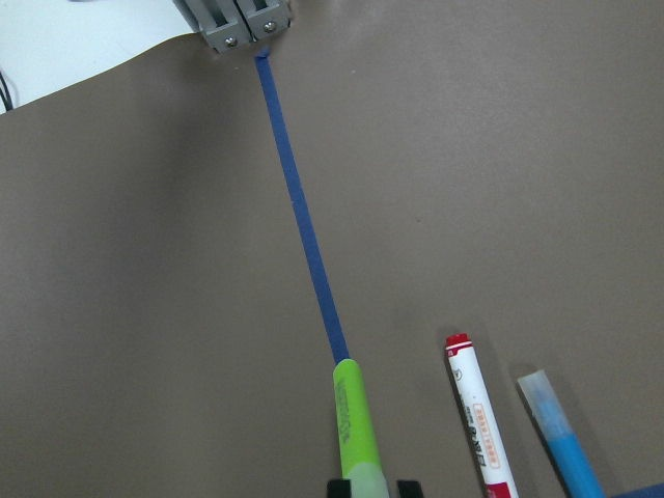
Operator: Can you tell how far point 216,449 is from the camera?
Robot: 0.304 meters
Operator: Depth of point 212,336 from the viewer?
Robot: 0.326 meters
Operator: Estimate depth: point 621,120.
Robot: 0.310 meters
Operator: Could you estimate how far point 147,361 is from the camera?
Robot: 0.330 meters
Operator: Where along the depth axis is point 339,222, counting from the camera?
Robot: 0.330 meters
